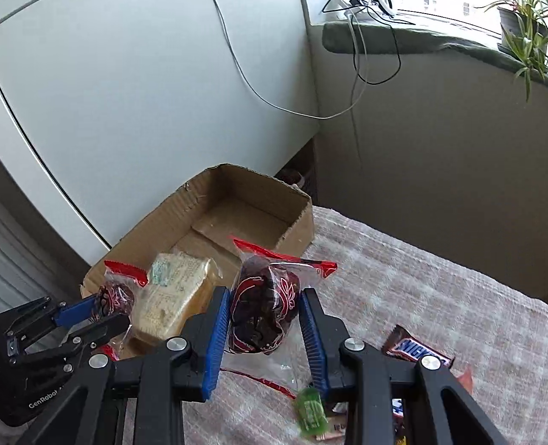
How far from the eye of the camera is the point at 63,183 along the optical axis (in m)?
0.240

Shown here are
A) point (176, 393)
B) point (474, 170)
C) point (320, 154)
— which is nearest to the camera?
point (176, 393)

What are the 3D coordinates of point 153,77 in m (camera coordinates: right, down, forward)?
(-0.165, -0.202, 0.293)

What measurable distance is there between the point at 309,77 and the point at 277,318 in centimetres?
65.7

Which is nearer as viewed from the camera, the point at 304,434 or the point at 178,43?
the point at 304,434

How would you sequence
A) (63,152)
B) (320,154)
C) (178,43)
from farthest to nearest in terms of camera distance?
(320,154), (178,43), (63,152)

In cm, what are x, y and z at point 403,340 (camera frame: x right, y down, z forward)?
(12.3, 10.9, 20.6)

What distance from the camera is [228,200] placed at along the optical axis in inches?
15.17

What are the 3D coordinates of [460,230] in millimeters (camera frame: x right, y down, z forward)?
(540, 20, 615)

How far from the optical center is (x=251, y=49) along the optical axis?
16.37 inches

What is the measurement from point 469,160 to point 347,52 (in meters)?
0.384

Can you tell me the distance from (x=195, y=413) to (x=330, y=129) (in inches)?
28.16

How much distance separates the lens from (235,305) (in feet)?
0.351

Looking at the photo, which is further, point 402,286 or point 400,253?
point 400,253

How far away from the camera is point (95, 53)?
0.210 m

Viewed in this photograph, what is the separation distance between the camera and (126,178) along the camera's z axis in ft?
1.048

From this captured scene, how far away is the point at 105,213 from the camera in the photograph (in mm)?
307

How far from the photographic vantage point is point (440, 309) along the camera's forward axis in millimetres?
226

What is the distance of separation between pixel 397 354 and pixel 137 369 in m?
0.216

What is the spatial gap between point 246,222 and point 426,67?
500 millimetres

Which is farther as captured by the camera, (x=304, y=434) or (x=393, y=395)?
(x=304, y=434)

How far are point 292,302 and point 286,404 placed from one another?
0.159 meters

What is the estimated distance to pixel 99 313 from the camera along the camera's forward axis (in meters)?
0.169
